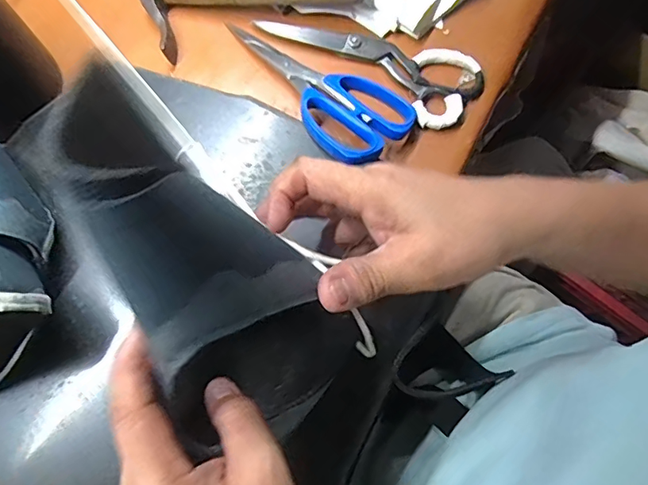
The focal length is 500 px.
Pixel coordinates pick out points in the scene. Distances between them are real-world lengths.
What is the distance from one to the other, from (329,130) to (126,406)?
26.5 centimetres

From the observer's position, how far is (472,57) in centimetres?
40.0

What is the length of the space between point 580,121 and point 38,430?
71.6cm

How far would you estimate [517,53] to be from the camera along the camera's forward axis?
1.366 ft

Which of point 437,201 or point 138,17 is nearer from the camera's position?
point 437,201

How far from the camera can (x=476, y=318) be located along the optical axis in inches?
18.42

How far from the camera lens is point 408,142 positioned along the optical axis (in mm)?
395

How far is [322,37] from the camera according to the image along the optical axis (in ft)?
1.34

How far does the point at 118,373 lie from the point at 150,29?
31.2 centimetres

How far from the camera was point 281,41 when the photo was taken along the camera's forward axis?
411 mm

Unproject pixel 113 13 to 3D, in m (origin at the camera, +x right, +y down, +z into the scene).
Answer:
(-0.177, -0.194, 0.421)

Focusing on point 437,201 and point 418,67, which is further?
point 418,67

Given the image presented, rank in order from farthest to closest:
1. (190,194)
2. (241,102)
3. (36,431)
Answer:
(241,102)
(36,431)
(190,194)

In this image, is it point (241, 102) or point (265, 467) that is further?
point (241, 102)

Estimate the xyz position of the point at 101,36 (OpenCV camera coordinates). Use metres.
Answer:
(-0.129, -0.119, 0.288)

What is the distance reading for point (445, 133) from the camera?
39.5 cm

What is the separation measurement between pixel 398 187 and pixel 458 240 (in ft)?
0.13

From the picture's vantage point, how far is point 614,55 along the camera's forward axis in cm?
72.6

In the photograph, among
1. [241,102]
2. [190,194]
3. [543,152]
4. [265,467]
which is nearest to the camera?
[190,194]

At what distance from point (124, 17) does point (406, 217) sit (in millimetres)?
322

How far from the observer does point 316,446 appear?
1.407 ft

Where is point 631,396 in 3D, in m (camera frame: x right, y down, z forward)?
(0.157, 0.079, 0.256)

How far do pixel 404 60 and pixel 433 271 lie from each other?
22.8cm
